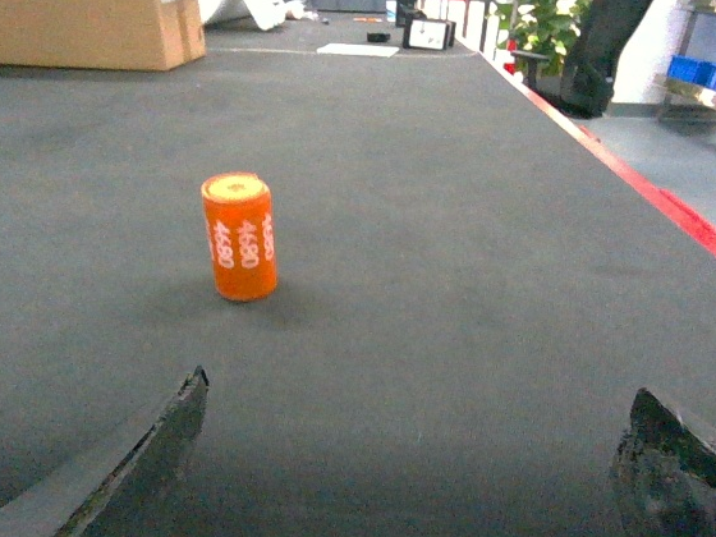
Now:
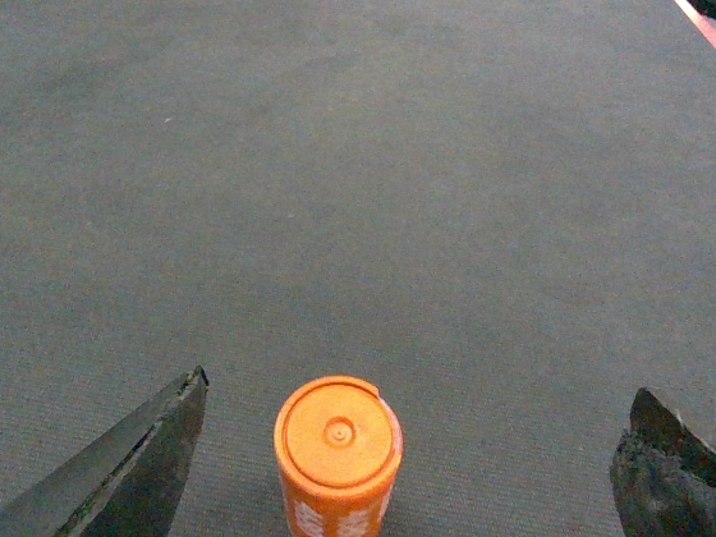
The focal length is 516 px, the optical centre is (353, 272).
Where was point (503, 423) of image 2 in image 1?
[355, 251]
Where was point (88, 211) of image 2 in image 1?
[76, 189]
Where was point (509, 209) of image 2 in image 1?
[372, 174]
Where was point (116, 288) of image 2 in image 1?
[100, 217]
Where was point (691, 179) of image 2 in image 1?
[500, 157]
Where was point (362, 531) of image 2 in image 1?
[255, 257]
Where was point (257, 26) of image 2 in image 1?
[194, 104]
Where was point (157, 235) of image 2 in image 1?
[126, 196]
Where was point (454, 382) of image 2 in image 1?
[326, 238]
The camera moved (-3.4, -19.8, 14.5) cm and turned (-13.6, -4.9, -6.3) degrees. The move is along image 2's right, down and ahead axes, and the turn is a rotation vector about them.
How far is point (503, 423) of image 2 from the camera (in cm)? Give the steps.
In image 1: (355, 251)
Lens distortion: small
Corrected for the turn = (355, 251) rotated by (13.6, 4.9, 6.3) degrees = (410, 127)
Disparity in y = 127 - 423 = -296 px
Pixels from centre = 127 - 272 = -145 px
Depth = (focal length × move down - pixels from centre × move ahead) / disparity = (516 × (-19.8) - (-145) × 14.5) / (-296) = (-10216.8 - (-2102.5)) / (-296) = -8114.3 / (-296) = 27.4 cm
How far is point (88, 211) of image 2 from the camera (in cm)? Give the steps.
In image 1: (76, 189)
Lens distortion: small
Corrected for the turn = (76, 189) rotated by (13.6, 4.9, 6.3) degrees = (130, 33)
Disparity in y = 33 - 211 = -178 px
Pixels from centre = 33 - 272 = -239 px
Depth = (focal length × move down - pixels from centre × move ahead) / disparity = (516 × (-19.8) - (-239) × 14.5) / (-178) = (-10216.8 - (-3465.5)) / (-178) = -6751.3 / (-178) = 37.9 cm
